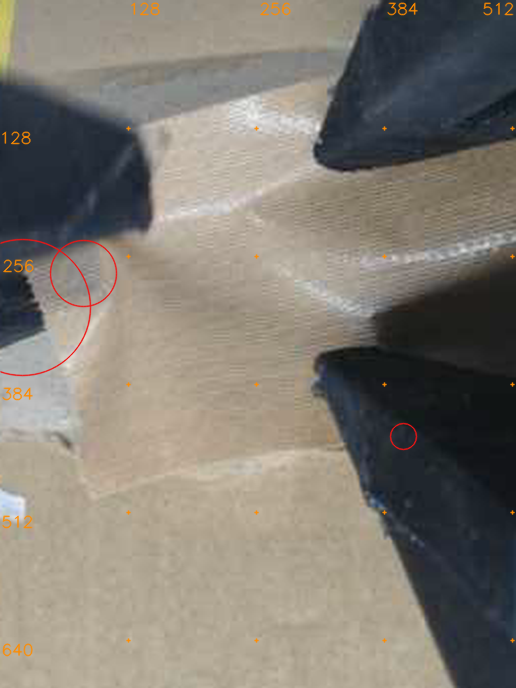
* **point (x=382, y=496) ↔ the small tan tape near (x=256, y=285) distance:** 5.1 centimetres
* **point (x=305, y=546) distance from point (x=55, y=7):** 8.9 centimetres
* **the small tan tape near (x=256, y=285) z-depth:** 17.7 centimetres
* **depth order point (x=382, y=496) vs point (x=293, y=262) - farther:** point (x=293, y=262)
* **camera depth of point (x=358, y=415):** 13.9 centimetres
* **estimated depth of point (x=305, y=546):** 18.2 centimetres
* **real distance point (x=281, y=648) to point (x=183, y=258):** 5.5 centimetres
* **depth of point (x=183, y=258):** 18.2 centimetres
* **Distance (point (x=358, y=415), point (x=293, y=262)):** 4.0 centimetres
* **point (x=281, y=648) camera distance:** 18.4 centimetres
